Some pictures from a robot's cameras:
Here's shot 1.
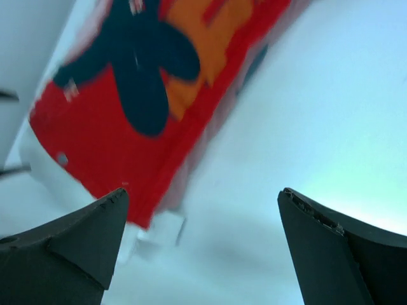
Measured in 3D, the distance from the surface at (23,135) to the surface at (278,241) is 0.660 m.
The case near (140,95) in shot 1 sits 0.326 m from the camera.
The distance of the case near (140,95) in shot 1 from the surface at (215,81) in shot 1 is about 0.103 m.
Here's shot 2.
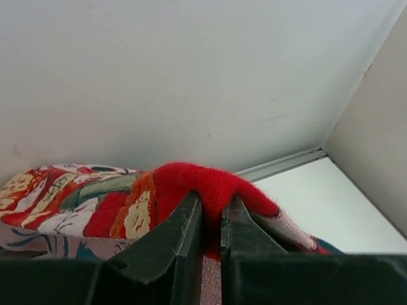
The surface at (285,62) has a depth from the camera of 0.786 m.
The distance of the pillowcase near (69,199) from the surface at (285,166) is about 0.674 m.
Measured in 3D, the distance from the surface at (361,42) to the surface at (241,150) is 0.411 m.
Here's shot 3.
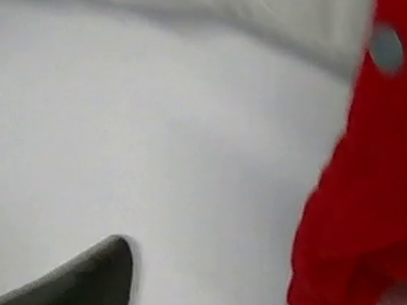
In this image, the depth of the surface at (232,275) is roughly 0.320 m.
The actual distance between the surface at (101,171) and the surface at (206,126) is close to 0.078 m.
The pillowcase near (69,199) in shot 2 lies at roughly 0.557 m from the camera.
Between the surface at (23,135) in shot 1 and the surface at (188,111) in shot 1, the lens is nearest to the surface at (188,111) in shot 1.
